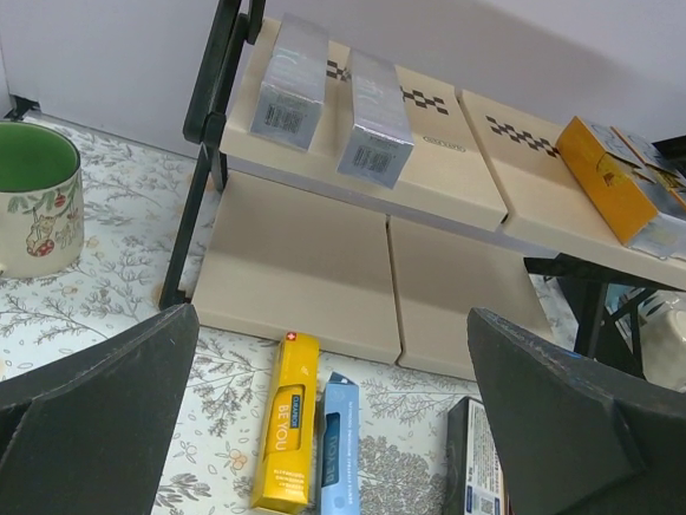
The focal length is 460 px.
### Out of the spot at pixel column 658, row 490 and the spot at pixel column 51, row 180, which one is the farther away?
The spot at pixel column 51, row 180

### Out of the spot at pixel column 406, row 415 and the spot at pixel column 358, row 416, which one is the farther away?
The spot at pixel column 406, row 415

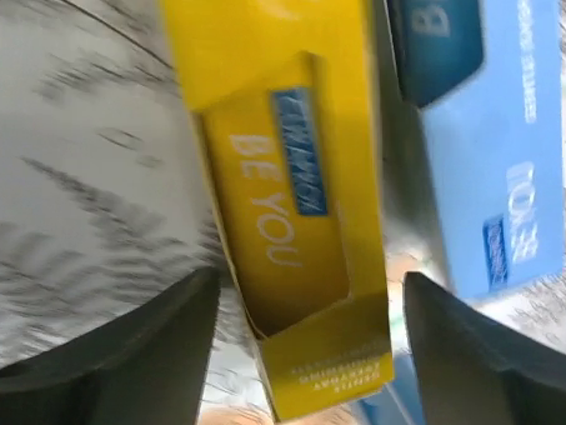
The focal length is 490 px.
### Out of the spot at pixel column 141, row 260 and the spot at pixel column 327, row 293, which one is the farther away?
The spot at pixel column 141, row 260

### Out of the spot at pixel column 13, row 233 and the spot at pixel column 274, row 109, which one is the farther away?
The spot at pixel column 13, row 233

